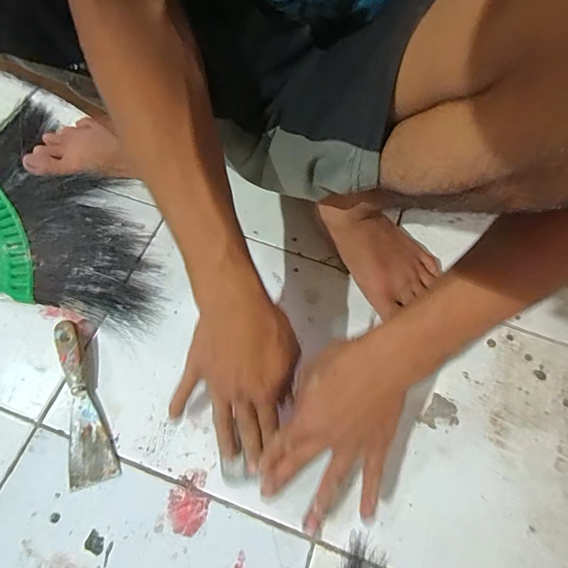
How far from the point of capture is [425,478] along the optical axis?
431 mm

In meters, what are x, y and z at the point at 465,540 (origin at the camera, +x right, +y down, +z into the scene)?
(0.174, 0.247, 0.406)

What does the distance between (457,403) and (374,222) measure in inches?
8.84

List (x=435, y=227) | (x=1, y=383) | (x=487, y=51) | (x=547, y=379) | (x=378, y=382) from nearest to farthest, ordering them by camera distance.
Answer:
(x=487, y=51) < (x=378, y=382) < (x=1, y=383) < (x=547, y=379) < (x=435, y=227)

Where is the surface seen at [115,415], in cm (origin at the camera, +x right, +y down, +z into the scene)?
(-17.7, 13.8, 42.6)

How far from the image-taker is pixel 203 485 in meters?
0.41

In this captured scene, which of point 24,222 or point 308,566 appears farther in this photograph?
point 24,222

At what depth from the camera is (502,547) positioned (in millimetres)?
406

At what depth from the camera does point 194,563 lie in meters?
0.38

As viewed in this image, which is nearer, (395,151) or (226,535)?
(395,151)

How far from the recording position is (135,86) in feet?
0.96

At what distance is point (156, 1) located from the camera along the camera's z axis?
29.2cm

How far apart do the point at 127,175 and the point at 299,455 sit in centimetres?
42.3

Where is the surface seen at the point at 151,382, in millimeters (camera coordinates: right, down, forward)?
(-145, 108, 448)

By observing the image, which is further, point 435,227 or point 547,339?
point 435,227

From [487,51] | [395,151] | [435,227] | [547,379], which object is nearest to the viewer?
[487,51]

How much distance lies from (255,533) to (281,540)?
0.083ft

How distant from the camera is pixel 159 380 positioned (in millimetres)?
449

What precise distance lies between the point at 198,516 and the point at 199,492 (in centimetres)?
2.1

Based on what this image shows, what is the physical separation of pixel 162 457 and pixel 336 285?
280 mm

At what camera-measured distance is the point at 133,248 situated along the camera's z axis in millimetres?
522

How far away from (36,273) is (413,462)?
471mm

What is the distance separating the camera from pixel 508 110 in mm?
198
